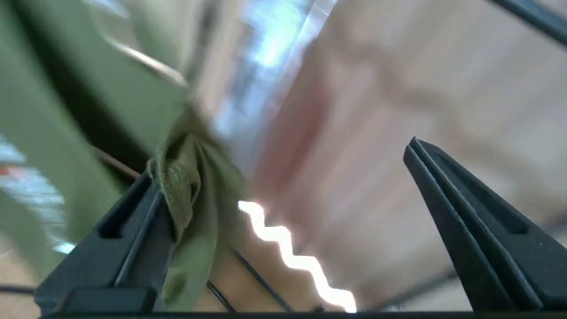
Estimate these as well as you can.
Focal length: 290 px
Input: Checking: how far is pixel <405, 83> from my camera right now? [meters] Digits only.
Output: 0.669
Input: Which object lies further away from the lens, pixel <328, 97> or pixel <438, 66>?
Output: pixel <328, 97>
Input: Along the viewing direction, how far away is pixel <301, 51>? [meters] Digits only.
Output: 0.749
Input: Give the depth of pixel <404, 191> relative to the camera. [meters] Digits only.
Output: 0.841
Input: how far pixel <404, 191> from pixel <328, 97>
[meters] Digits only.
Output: 0.356
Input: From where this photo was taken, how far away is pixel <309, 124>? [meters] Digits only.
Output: 0.876
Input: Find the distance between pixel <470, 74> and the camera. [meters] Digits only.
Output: 0.589
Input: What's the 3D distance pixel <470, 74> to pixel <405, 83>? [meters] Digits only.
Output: 0.130
